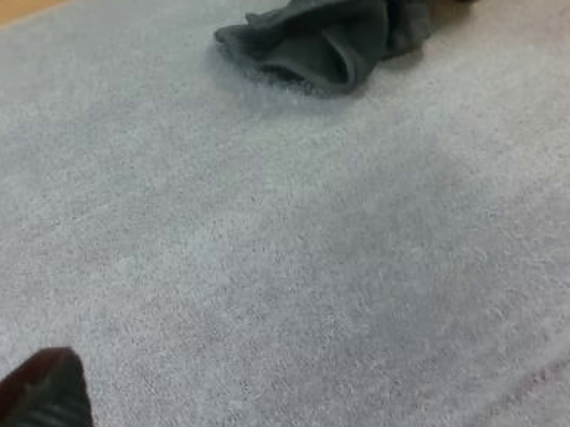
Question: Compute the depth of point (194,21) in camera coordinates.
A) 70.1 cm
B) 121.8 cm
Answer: A

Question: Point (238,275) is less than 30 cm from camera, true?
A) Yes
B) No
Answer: B

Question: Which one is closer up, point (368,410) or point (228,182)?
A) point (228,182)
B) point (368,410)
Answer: B

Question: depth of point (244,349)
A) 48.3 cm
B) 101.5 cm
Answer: A

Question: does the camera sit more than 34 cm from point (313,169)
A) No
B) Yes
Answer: B

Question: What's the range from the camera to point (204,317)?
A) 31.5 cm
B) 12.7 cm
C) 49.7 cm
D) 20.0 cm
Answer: C

